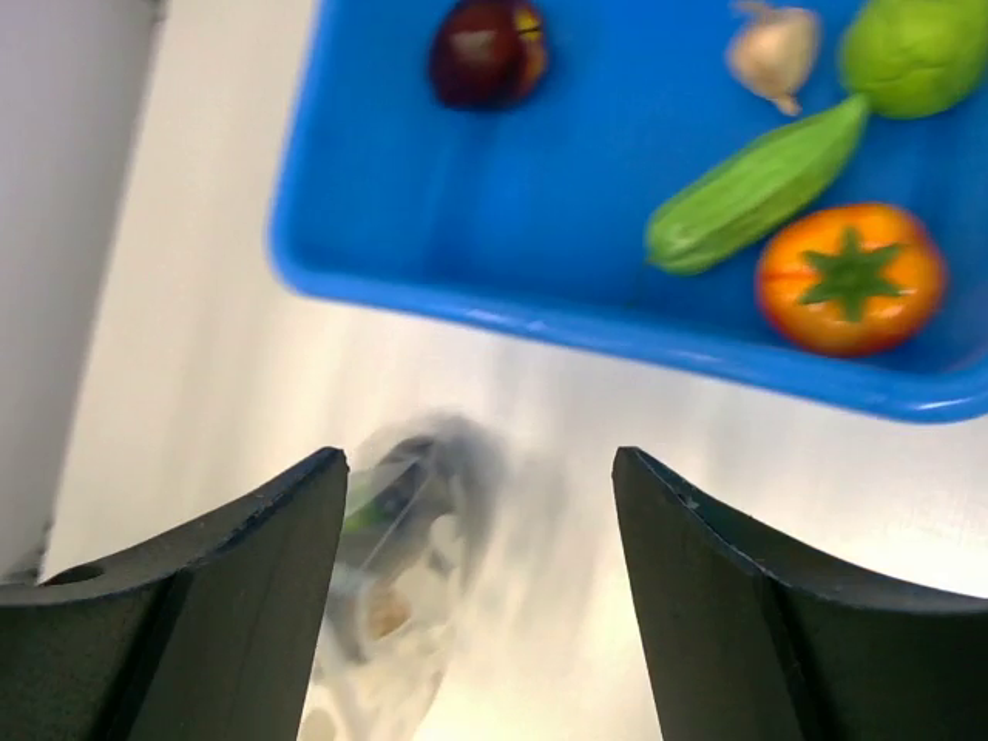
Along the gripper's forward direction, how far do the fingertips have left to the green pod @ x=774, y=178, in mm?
205 millimeters
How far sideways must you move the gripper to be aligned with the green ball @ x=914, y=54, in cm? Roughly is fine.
20 centimeters right
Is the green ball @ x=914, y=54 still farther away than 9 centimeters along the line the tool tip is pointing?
yes
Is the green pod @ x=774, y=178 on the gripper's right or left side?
right
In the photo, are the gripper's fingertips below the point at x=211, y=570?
no
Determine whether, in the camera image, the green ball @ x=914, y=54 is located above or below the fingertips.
above
